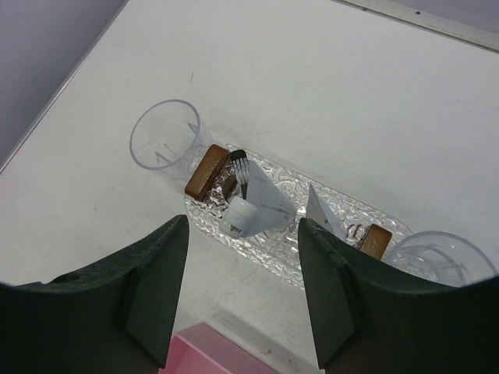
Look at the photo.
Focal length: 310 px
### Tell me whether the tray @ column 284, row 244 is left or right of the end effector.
Right for the tray @ column 284, row 244.

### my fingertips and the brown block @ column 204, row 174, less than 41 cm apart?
Yes.

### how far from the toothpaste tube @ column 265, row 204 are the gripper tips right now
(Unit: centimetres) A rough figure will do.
About 7 cm straight-line.

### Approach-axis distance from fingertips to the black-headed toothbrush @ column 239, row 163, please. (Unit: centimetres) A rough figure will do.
5 cm or so.

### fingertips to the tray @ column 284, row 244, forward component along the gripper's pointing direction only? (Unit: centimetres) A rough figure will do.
Approx. 9 cm.

